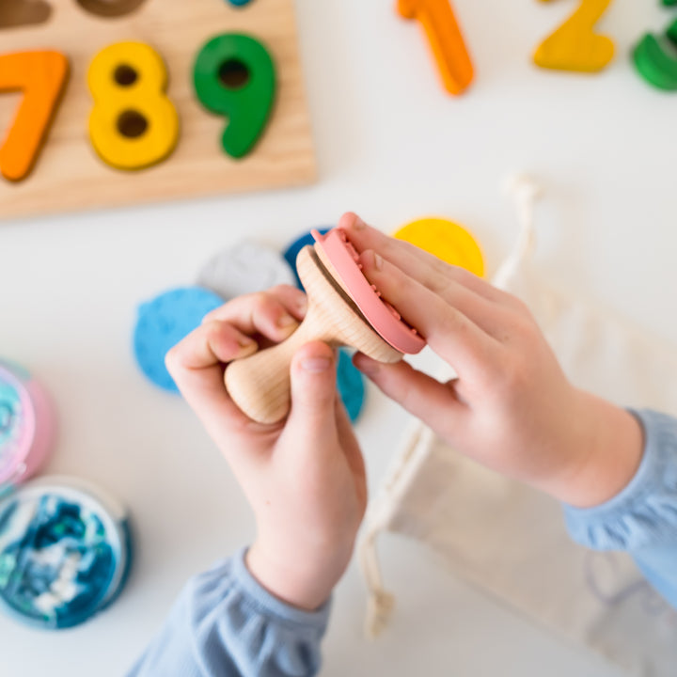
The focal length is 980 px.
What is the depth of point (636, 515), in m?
0.458
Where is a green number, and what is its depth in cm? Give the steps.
Position in the image: (236, 87)
Endpoints: (227, 33), (247, 152)
Span in the image = √((247 - 227)² + (152 - 33)²) = 121 px
Real span ≈ 6.9 cm
Depth = focal length × real span / span in the image = 980 × 6.9 / 121 = 55.9 cm
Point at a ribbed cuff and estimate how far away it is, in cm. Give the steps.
Position in the image: (274, 602)
Endpoints: (231, 572), (324, 630)
Span in the image = √((324 - 231)² + (630 - 572)²) = 110 px
Real span ≈ 5.2 cm
Depth = focal length × real span / span in the image = 980 × 5.2 / 110 = 46.3 cm
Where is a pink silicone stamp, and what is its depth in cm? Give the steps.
Position in the image: (322, 322)
Endpoints: (240, 407), (368, 283)
Span in the image = √((368 - 240)² + (407 - 283)²) = 178 px
Real span ≈ 7.0 cm
Depth = focal length × real span / span in the image = 980 × 7.0 / 178 = 38.5 cm
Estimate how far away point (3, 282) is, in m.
0.563
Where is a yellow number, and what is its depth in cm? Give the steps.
Position in the image: (131, 107)
Endpoints: (123, 42), (138, 168)
Span in the image = √((138 - 123)² + (168 - 42)²) = 127 px
Real span ≈ 7.2 cm
Depth = focal length × real span / span in the image = 980 × 7.2 / 127 = 55.6 cm
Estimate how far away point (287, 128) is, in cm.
56.1
